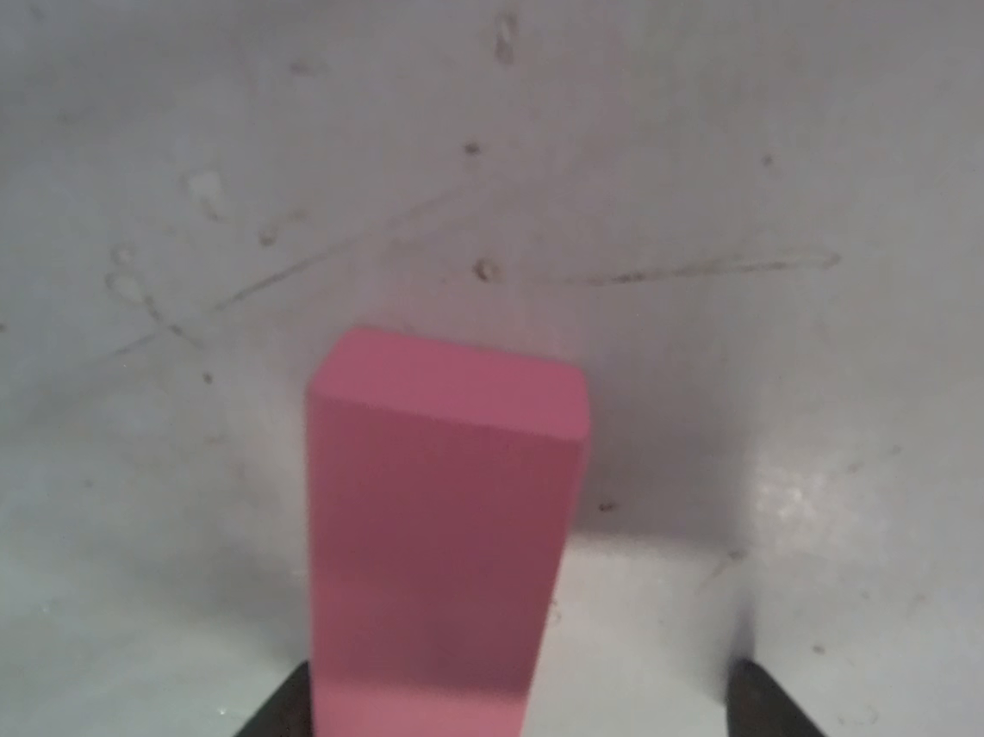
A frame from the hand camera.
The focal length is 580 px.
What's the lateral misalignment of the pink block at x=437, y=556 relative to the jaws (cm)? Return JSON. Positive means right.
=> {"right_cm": -1.1}
